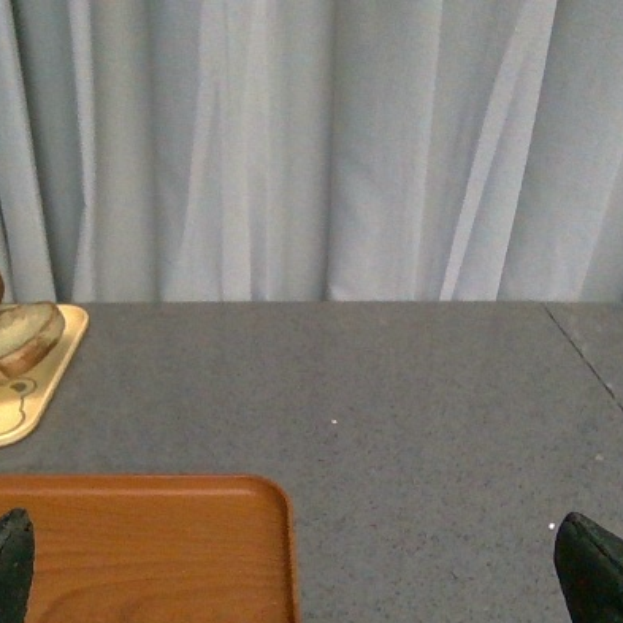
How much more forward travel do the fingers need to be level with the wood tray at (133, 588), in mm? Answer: 189 millimetres
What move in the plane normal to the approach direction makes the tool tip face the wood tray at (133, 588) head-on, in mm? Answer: left 73 millimetres; down 222 millimetres
